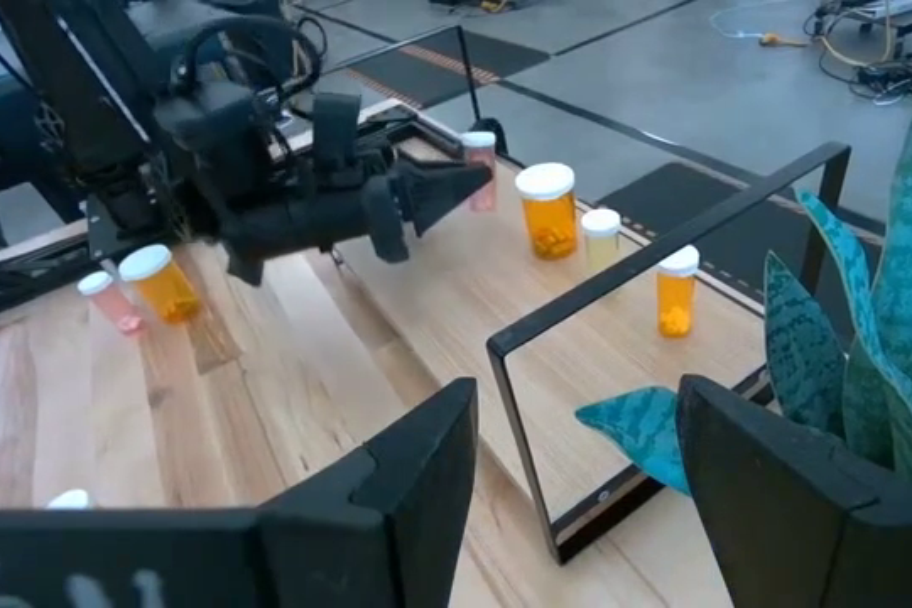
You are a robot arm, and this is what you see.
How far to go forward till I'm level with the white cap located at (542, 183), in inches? Estimated 12.6 inches.
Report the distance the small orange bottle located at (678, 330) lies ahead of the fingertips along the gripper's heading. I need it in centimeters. I'd say 23.5 centimeters.
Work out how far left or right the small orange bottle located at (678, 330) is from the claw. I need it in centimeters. Probably 8.9 centimeters to the right.
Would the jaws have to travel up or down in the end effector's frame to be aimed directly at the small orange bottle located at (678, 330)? You'd move down.
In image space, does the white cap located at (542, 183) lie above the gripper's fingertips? Yes.
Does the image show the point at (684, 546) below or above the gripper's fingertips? In the image, the point at (684, 546) is below the gripper's fingertips.
